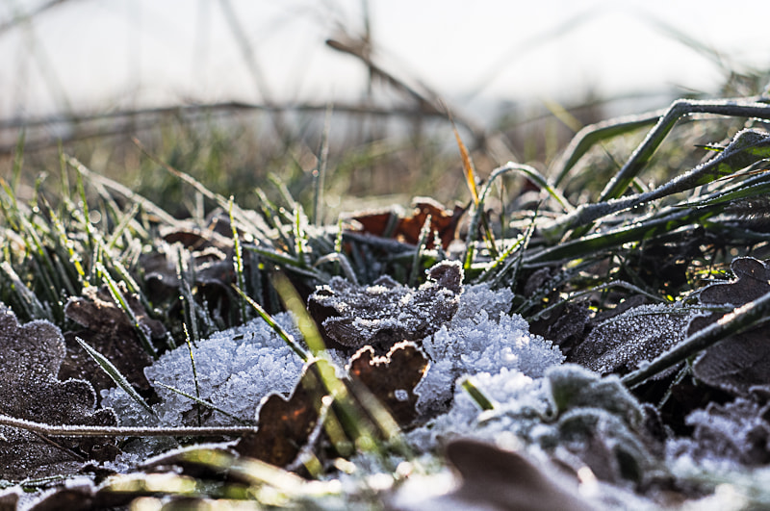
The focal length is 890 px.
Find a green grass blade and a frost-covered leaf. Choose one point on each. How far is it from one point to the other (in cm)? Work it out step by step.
Green grass blade: pixel (115, 375), depth: about 26.6 cm
Frost-covered leaf: pixel (385, 308), depth: about 27.7 cm
Offset in the image plane: about 8.3 cm
Depth offset = 27.7 - 26.6 = 1.1 cm
Distance = sqrt(offset in the image plane^2 + depth offset^2) = sqrt(8.3^2 + 1.1^2) = 8.4 cm
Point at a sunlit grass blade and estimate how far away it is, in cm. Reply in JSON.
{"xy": [126, 309], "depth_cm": 30.0}
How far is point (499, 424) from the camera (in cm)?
21.9
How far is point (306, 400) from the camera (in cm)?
23.1
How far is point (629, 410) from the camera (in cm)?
21.8
